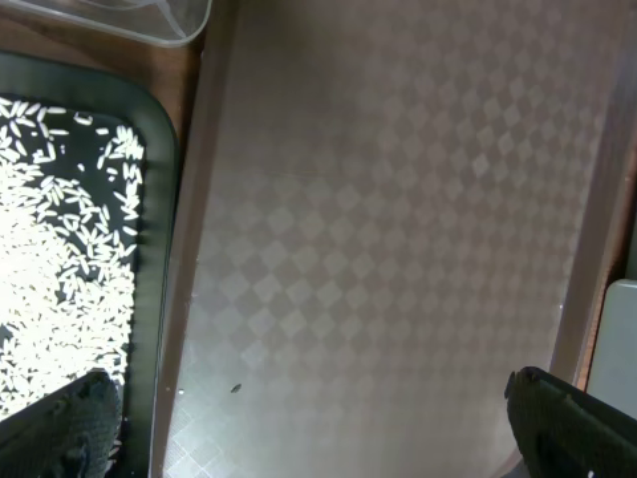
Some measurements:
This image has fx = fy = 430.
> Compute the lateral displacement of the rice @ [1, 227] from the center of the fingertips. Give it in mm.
122 left
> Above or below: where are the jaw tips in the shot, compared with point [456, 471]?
above
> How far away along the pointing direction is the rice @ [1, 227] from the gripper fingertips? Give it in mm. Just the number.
84
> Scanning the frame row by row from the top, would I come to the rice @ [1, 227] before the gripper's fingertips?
yes
